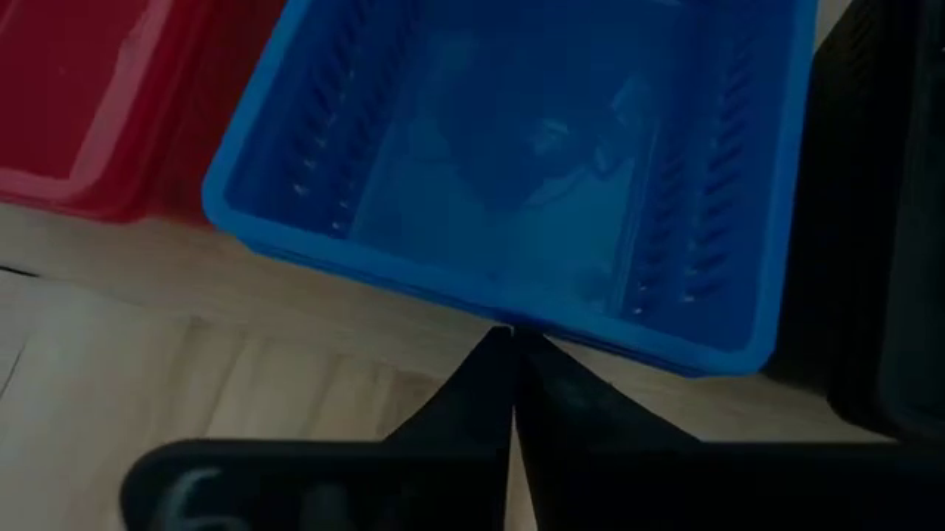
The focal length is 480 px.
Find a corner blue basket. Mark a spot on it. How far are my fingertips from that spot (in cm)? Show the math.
Where the fingertips would meet: pixel (519, 353), depth ≈ 11.0 cm
Corner blue basket: pixel (517, 157), depth ≈ 16.7 cm
Forward = object depth − fingertip depth = 16.7 − 11.0 = 5.7 cm
Right of the fingertips ≈ 0.5 cm
Down from the fingertips ≈ -5.9 cm
Distance = √(forward² + right² + down²) = √(5.7² + 0.5² + (-5.9)²) = 8.2 cm
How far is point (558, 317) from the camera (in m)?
0.094
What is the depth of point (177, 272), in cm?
16.7
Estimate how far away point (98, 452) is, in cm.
18.9
